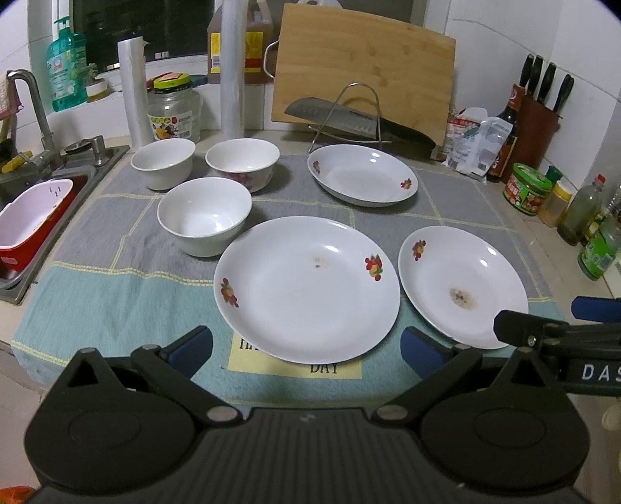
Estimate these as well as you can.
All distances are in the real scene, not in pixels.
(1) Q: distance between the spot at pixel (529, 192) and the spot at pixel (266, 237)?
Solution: ~52.3 centimeters.
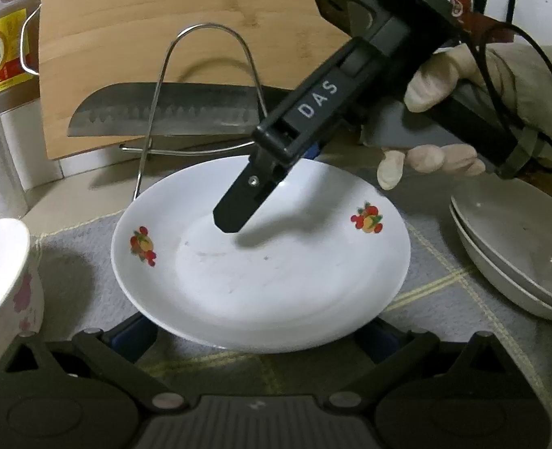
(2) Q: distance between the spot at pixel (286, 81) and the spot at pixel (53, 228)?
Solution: ~25.9 centimeters.
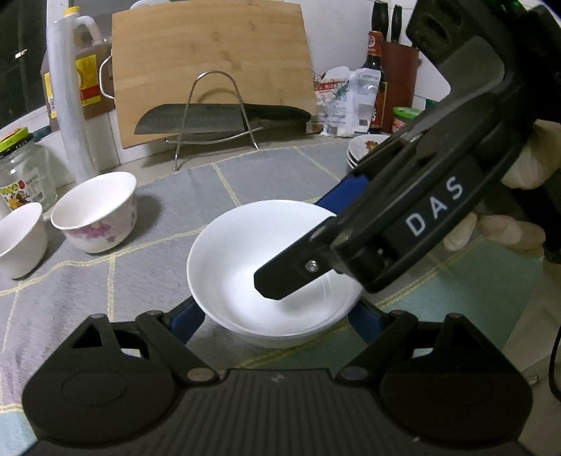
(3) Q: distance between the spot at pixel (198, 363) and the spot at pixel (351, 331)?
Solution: ~14.0 centimeters.
